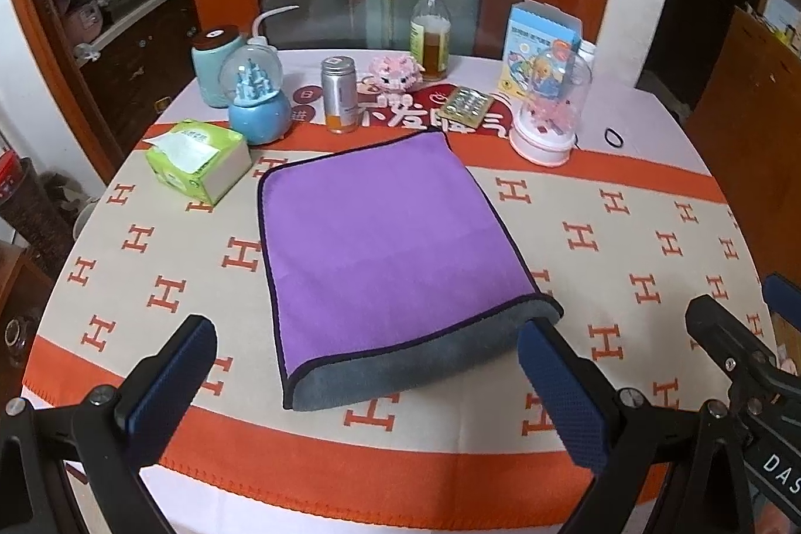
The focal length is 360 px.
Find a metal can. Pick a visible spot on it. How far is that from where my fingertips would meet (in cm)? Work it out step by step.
Where the fingertips would meet: pixel (362, 310), depth ≈ 13.1 cm
Metal can: pixel (339, 102), depth ≈ 51.2 cm
Ahead = object depth − fingertip depth = 51.2 − 13.1 = 38.1 cm
Right of the fingertips ≈ -3.4 cm
Down from the fingertips ≈ -20.3 cm
Total distance = √(ahead² + right² + down²) = √(38.1² + (-3.4)² + (-20.3)²) = 43.3 cm
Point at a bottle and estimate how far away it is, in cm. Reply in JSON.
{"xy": [430, 37], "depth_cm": 57.7}
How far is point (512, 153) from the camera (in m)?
0.52
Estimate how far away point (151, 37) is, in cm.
135.0
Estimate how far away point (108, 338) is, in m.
0.34
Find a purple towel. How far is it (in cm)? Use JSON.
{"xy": [383, 242], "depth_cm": 41.8}
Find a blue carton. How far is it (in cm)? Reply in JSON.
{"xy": [538, 37], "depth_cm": 50.5}
